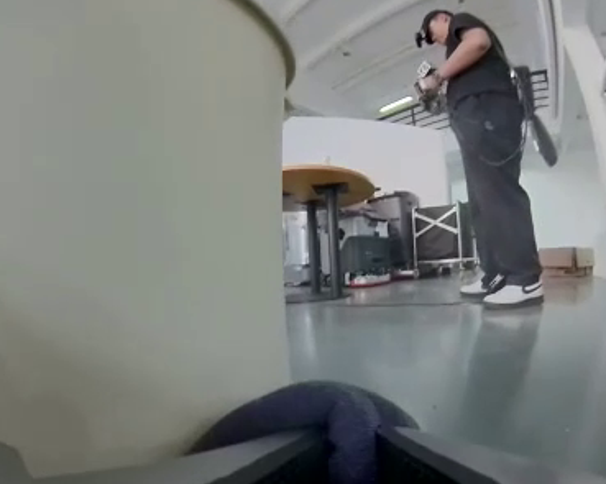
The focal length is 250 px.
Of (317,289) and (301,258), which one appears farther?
(301,258)

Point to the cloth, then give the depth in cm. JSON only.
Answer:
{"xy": [322, 412], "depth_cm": 8.8}

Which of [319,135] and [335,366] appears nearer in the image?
[335,366]

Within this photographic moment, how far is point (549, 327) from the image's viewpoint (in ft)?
1.516

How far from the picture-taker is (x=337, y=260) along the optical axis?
1.608m

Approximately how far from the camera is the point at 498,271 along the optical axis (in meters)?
0.904

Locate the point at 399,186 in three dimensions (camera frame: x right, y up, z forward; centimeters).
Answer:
(137.9, 86.1, 350.3)

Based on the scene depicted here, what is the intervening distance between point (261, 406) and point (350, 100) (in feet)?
30.614

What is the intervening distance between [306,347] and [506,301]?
2.689 feet

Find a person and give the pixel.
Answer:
(488, 122)

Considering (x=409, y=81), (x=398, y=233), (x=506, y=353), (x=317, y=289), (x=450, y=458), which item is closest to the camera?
(x=450, y=458)

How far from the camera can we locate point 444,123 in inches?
181.42

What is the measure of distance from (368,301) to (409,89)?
823.0 cm

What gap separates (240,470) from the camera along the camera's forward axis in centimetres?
5.7

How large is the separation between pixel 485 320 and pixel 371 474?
80.3 cm

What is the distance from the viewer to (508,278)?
84.2 cm

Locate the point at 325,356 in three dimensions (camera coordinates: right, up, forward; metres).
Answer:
(0.046, -0.254, 0.509)

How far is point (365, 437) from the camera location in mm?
76

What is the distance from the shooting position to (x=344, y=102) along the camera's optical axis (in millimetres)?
7858
